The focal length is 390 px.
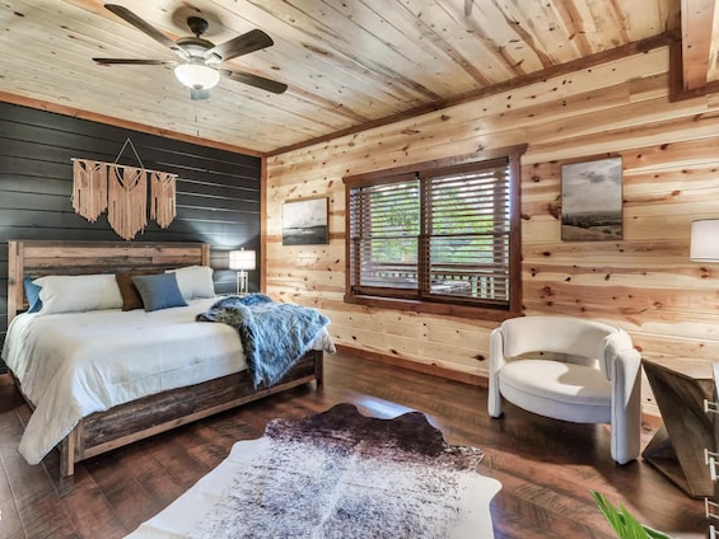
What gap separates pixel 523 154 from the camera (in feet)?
10.8

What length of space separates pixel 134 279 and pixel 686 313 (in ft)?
14.7

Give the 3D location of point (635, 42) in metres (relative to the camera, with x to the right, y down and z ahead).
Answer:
(1.91, -1.57, 2.72)

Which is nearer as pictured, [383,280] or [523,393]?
[523,393]

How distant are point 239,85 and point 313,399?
2779 millimetres

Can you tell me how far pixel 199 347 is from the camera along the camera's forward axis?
104 inches

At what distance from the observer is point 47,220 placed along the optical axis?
12.3 feet

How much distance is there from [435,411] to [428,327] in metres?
1.06

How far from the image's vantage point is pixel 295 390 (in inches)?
135

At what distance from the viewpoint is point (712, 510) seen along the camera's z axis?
1.51 m

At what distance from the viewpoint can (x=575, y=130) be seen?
3.02 metres

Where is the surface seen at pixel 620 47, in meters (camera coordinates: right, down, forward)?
(1.85, -1.58, 2.79)

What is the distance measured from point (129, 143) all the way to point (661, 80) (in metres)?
4.87

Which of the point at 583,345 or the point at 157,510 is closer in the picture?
the point at 157,510

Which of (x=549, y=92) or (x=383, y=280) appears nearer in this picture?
(x=549, y=92)

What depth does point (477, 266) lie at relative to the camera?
11.8ft

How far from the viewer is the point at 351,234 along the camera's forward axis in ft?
15.1

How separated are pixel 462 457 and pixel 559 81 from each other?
9.45 ft

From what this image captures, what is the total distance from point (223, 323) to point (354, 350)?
1.97 m

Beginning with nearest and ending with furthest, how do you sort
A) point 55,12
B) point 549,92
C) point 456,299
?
point 55,12 → point 549,92 → point 456,299

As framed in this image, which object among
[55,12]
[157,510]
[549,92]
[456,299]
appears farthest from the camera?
[456,299]

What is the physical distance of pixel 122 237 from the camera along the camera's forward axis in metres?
4.24

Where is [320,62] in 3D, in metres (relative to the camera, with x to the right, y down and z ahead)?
(-0.31, -1.59, 2.98)
